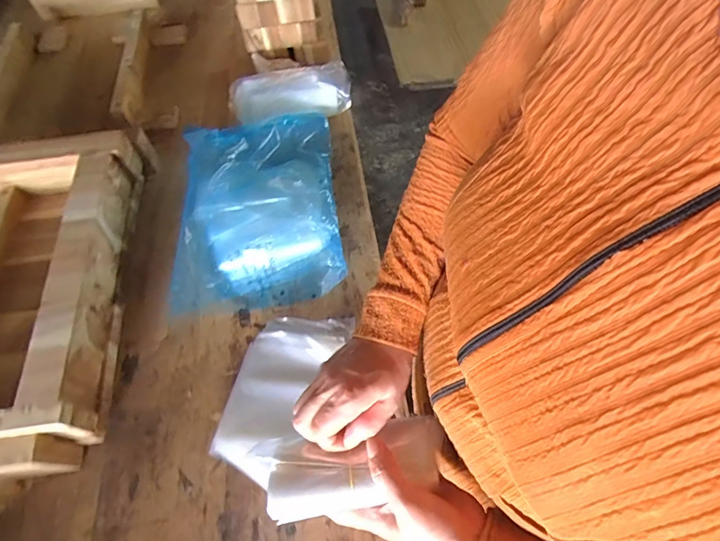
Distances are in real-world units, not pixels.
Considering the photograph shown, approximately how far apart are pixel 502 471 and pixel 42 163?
67.4cm

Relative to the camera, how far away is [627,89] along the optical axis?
18.2 centimetres

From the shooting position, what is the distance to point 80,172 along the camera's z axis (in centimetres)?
56.5

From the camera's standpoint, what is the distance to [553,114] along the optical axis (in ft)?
0.708

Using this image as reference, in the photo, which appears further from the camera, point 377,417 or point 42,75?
point 42,75

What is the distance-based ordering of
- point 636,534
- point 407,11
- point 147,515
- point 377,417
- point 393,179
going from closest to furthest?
point 636,534 → point 377,417 → point 147,515 → point 393,179 → point 407,11

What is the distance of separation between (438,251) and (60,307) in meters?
0.416

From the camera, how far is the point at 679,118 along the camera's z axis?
163mm

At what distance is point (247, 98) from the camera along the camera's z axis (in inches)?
27.75

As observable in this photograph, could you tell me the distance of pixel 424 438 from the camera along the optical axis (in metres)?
0.363

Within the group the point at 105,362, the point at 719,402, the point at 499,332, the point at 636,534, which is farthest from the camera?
the point at 105,362

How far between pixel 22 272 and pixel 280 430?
42.0cm

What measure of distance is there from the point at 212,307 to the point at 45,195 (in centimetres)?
32.4

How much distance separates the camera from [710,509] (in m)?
0.139

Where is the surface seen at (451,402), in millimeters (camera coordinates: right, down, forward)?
(71, 102, 322)

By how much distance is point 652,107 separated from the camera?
0.566 feet

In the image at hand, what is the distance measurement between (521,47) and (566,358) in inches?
8.34

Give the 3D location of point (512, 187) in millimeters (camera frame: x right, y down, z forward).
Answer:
(88, -47, 241)

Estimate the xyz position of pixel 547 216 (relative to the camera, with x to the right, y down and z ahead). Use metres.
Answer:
(0.095, -0.027, 0.212)

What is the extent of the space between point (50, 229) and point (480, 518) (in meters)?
0.655

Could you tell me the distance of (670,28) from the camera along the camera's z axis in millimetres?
167

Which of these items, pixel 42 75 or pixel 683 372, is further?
pixel 42 75
